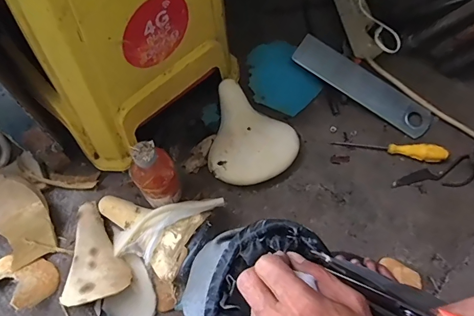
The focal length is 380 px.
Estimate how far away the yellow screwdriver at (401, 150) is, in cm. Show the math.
Opposite edges: (333, 141), (449, 157)
Actual size across the view ≈ 23.1 cm
Size in pixels = √((449 - 333)² + (157 - 141)²) = 117 px
Depth = focal length · actual size / size in pixels = 380 · 23.1 / 117 = 75.0 cm
